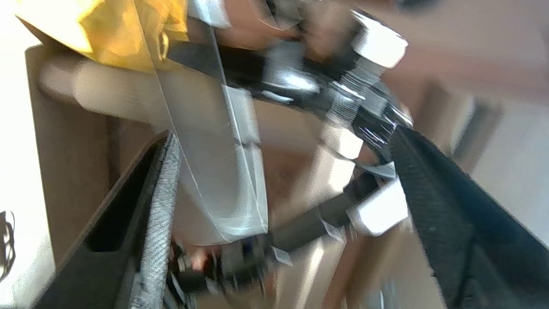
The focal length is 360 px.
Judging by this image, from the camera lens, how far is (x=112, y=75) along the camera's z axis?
0.786 meters

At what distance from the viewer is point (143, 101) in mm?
788

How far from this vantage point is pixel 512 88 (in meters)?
1.047

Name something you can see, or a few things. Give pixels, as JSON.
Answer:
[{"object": "hoop", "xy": [213, 174]}]

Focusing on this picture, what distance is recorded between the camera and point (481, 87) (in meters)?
1.051

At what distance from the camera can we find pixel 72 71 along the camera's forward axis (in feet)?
2.598

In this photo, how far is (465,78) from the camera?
1048mm

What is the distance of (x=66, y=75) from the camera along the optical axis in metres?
0.793

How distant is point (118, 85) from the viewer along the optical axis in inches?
30.92
